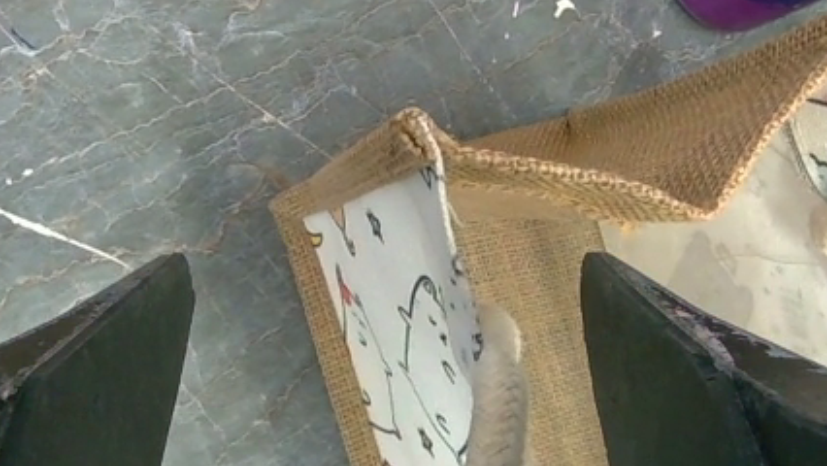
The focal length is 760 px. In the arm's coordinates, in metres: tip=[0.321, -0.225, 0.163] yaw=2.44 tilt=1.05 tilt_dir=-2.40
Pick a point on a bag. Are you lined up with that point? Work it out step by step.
Bag: pixel (699, 175)
Spot straight below the gripper: (301, 283)
Error right in the picture ≈ 0.073 m
Error up in the picture ≈ 0.022 m
Picture right, in the arm's axes = (cos(yaw), sin(yaw)) = (cos(2.44), sin(2.44)) = (-0.764, 0.645)
Picture up, in the arm's axes = (-sin(yaw), cos(yaw)) = (-0.645, -0.764)
Move = error right × picture right + error up × picture up = 0.073 × (-0.764, 0.645) + 0.022 × (-0.645, -0.764) = (-0.070, 0.030) m
Target = tip + move = (0.321, -0.225) + (-0.070, 0.030) = (0.251, -0.195) m
Length of the move = √((-0.070)² + 0.030²) = 0.076 m
Lined up (within 0.02 m)? 0.076 ≥ 0.02, so no
